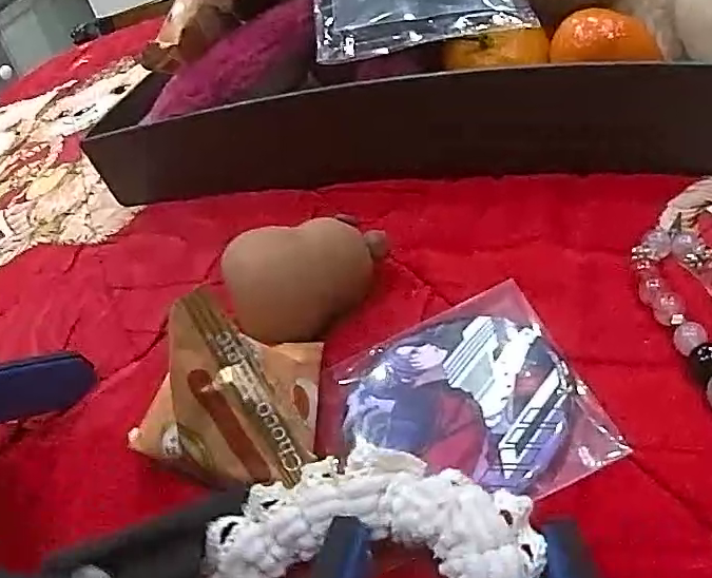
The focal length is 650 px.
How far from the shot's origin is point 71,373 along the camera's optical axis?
19.0 cm

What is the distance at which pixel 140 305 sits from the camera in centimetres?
22.5

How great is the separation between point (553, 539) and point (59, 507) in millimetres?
139

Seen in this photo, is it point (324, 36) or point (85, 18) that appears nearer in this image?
point (324, 36)

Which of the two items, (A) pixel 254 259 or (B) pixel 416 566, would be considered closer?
(B) pixel 416 566

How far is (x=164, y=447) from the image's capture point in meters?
0.150

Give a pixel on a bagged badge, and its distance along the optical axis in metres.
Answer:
(474, 395), 0.143 metres

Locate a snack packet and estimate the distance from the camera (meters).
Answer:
(231, 395), 0.136 meters

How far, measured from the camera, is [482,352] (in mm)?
152

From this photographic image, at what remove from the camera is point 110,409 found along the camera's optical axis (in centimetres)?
19.0

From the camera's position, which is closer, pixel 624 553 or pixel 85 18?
pixel 624 553

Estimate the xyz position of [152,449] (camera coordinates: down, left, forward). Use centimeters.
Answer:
(3.9, 5.2, 15.3)

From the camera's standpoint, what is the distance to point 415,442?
0.140 meters

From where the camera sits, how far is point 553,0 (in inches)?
8.31

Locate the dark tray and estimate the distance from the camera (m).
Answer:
(484, 141), 0.202 m

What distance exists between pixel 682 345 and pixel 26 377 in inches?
7.12

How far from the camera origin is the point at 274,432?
0.444ft

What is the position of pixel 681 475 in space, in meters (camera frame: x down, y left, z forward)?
(0.037, -0.065, 0.115)

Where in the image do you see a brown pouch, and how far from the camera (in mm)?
(294, 278), 170 mm

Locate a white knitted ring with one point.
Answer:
(400,511)

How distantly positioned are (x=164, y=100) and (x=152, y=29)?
14.53 inches

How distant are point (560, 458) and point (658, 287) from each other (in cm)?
5.4
